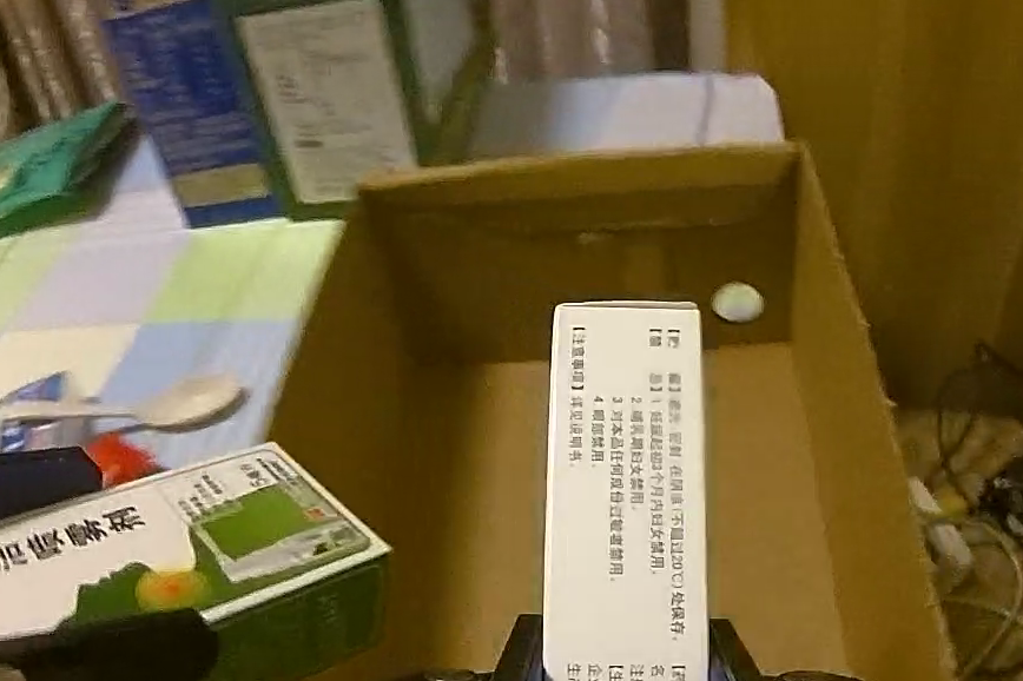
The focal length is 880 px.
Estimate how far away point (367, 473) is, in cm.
37.5
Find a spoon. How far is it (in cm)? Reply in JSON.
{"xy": [202, 397], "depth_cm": 49.9}
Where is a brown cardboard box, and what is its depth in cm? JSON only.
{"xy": [411, 403], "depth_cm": 44.2}
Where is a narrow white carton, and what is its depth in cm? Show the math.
Position in the image: (627, 605)
Opposite edges: (545, 592), (705, 592)
Apparent span = 705 - 545 = 160 px
Physical span ≈ 2.3 cm
Depth = focal length · physical span / apparent span = 880 · 2.3 / 160 = 12.6 cm
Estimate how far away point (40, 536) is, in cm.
16.1
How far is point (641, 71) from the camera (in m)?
1.472
